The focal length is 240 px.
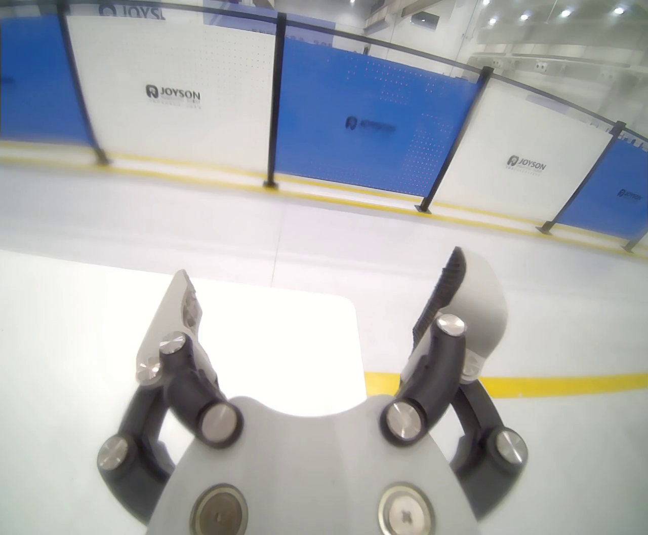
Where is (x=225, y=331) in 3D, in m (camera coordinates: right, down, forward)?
(-0.163, 0.123, 0.402)

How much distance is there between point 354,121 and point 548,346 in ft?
6.403

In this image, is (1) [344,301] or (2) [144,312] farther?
(1) [344,301]

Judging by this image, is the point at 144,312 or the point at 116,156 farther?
the point at 116,156

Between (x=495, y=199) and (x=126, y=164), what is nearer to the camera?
(x=126, y=164)

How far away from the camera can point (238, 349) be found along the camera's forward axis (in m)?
0.384

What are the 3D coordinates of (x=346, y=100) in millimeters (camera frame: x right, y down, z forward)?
(166, -1158, 1767)

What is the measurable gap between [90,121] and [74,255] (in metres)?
1.256

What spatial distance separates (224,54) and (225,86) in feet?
0.613

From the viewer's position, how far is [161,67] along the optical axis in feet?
5.116

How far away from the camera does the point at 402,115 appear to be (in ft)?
6.013

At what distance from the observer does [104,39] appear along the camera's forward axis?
1.417m

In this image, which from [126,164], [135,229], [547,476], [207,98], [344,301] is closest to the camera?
[344,301]

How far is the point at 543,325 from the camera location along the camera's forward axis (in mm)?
1437

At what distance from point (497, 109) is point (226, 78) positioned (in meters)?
2.032

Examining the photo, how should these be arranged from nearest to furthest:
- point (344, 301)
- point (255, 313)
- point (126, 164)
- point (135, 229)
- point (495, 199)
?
point (255, 313), point (344, 301), point (135, 229), point (126, 164), point (495, 199)

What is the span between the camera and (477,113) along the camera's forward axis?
1.820m

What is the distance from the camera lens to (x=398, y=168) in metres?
2.104

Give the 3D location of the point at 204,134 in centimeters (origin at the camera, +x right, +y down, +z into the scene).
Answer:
(-93.8, -96.3, 187.0)

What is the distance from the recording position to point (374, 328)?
1.232 meters

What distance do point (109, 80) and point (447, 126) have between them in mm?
2531

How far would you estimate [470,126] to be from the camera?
1.882m

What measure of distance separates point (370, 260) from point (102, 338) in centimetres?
141.2
